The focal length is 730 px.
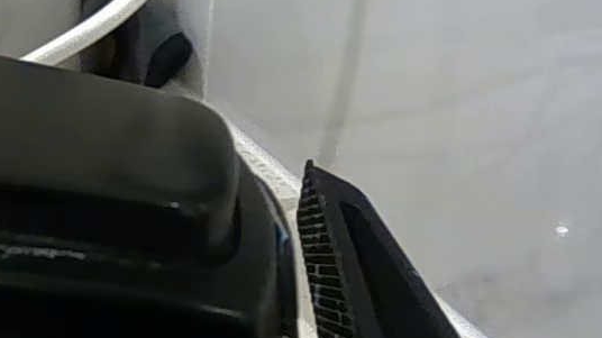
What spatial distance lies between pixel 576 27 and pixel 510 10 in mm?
19

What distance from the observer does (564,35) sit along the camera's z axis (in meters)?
0.20

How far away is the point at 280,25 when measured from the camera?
0.932 ft

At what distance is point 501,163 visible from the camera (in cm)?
22.5

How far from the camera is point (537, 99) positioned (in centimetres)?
21.3

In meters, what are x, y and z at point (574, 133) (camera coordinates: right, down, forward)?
(0.069, -0.009, 0.207)

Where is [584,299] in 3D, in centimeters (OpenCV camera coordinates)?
(7.6, 3.6, 21.5)

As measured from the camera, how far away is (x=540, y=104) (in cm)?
21.3

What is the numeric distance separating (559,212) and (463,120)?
0.04m

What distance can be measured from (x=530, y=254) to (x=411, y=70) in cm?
6.6

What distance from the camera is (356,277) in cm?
9.9

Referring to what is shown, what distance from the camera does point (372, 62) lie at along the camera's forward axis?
0.831ft

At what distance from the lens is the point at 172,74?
35.3 cm

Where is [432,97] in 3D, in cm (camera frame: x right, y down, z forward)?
(3.9, -2.2, 23.9)

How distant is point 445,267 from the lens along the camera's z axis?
250 millimetres

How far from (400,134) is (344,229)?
145mm
